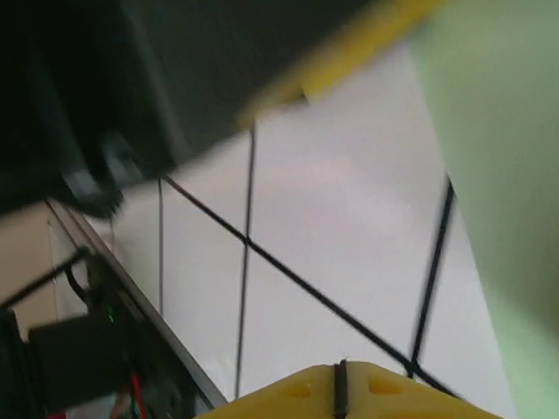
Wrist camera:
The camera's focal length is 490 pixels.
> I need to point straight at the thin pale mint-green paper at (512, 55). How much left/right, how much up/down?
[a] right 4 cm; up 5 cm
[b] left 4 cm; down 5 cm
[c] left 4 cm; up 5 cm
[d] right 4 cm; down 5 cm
[a]
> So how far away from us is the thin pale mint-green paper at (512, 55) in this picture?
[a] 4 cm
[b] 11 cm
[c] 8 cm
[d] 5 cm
[b]
